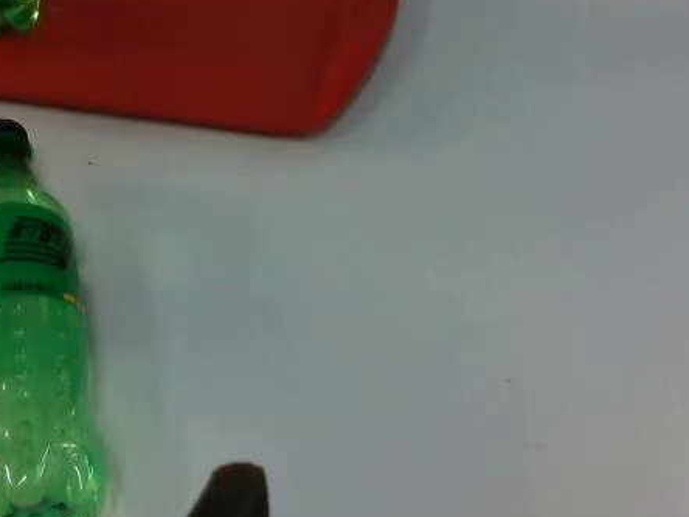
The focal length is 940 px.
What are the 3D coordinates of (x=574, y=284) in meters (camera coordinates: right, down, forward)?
(0.122, 0.014, 0.506)

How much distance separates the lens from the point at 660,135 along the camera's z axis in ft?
1.91

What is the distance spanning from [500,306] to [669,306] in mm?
87

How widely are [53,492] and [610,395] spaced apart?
0.26m

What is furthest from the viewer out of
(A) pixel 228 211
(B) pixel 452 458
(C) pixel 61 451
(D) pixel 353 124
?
(D) pixel 353 124

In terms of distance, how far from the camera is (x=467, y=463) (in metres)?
0.44

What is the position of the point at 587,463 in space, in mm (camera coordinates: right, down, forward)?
(111, 94, 438)

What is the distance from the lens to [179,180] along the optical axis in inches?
21.66

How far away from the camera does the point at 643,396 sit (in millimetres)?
462

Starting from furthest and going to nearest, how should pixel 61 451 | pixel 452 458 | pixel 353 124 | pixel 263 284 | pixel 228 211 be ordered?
pixel 353 124 > pixel 228 211 > pixel 263 284 > pixel 452 458 > pixel 61 451

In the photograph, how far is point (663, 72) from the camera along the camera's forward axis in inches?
24.48

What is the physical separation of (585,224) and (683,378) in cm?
10.5

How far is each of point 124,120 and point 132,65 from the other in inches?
1.89

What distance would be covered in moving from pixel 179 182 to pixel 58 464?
21.1 centimetres

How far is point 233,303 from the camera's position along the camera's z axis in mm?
493

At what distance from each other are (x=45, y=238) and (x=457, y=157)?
0.24 metres

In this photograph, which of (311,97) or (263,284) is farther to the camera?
(311,97)

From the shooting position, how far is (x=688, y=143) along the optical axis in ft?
1.90

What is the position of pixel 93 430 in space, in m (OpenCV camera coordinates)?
(-0.110, 0.076, 0.413)

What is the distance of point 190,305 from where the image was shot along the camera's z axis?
491 mm

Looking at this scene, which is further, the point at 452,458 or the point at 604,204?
the point at 604,204

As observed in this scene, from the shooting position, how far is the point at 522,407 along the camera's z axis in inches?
17.96

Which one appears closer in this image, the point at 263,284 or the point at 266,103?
the point at 263,284
